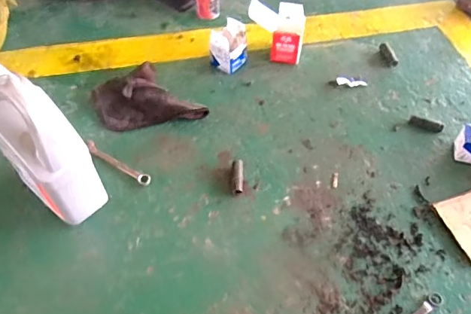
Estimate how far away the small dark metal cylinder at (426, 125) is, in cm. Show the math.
Endpoints: (408, 120), (443, 129)
Actual span ≈ 8.5 cm
Span in pixels = √((443 − 408)² + (129 − 120)²) = 36 px
Focal length ≈ 420 px
Distance = focal length × actual span / span in pixels = 420 × 8.5 / 36 = 99.2 cm
